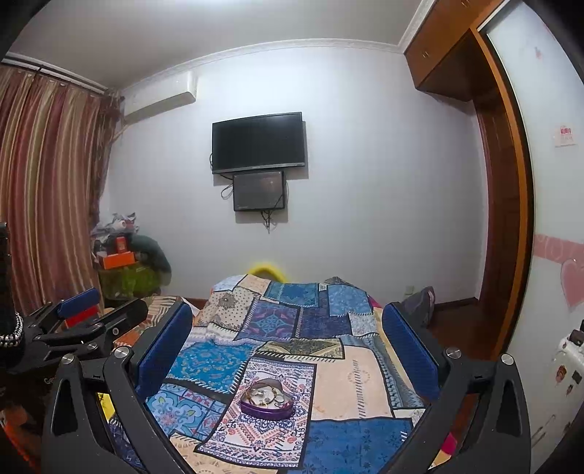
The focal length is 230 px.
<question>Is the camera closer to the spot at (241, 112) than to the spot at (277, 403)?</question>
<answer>No.</answer>
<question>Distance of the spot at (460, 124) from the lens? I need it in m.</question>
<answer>About 1.41 metres.</answer>
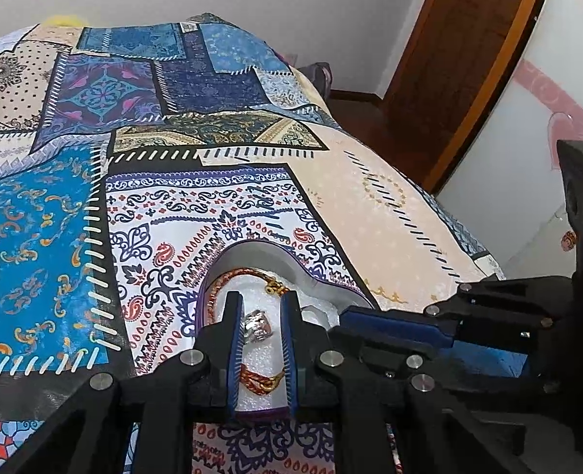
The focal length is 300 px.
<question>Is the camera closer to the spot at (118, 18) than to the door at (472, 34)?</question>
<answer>Yes.</answer>
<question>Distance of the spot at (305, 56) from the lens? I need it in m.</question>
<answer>About 1.55 metres.</answer>
